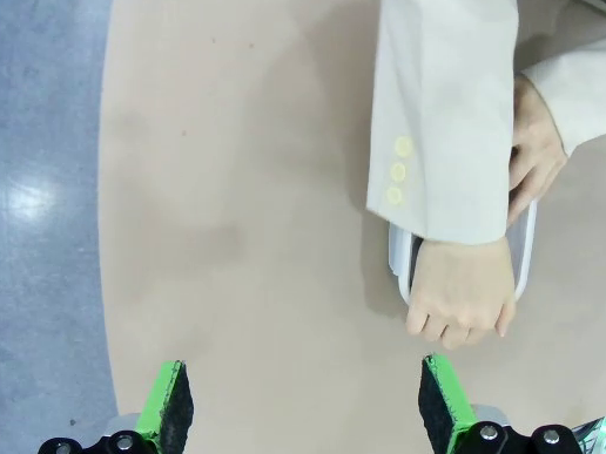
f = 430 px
Which one is closer to the lens, the point at (567, 90) or the point at (150, 177), in this image? point at (567, 90)
What's the z-distance of the point at (293, 330) from the camera? Use mm. Just the number. 400
How far from the point at (337, 359) is the point at (56, 128)? Use mm. Just the number. 1171
Of the two, the point at (56, 128) and the point at (594, 168), which is closest to the camera? point at (594, 168)
What's the distance between the point at (150, 177) and the point at (293, 330)? Use mm. Just the number. 194
The point at (557, 210) — depth? Use mm. Just the number. 435
Checking: how far is the point at (337, 359) from my camera right now? Use mm. Just the number. 412
